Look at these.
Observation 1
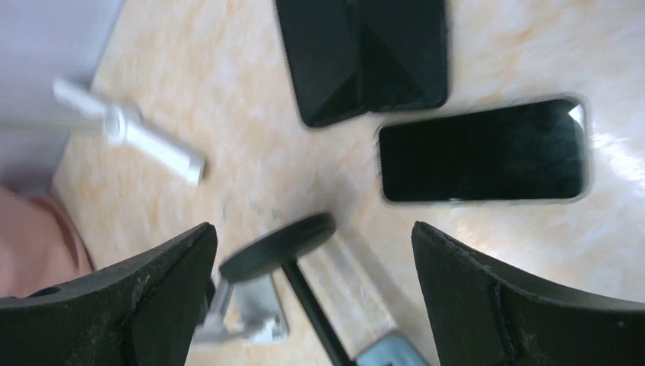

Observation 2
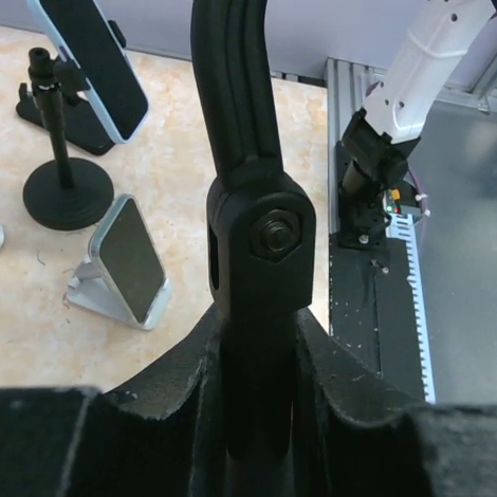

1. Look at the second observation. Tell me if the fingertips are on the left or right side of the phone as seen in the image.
right
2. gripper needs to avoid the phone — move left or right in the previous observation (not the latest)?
left
